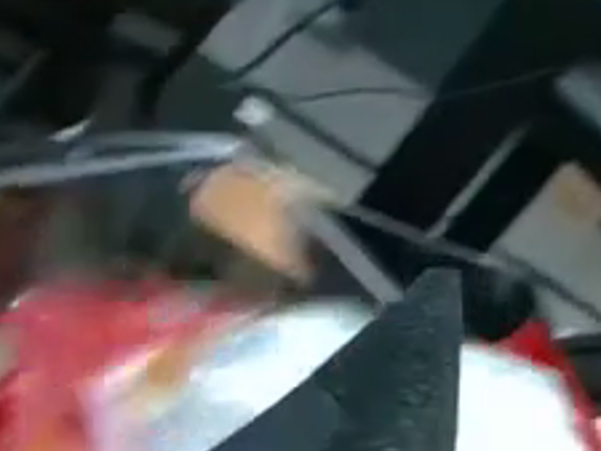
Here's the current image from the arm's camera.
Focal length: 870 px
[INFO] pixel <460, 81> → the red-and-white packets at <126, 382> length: 58.1 centimetres
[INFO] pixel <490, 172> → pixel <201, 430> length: 59.7 centimetres
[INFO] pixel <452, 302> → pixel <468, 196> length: 67.3 centimetres
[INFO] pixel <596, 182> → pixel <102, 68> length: 48.0 centimetres
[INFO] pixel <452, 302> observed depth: 9.4 centimetres
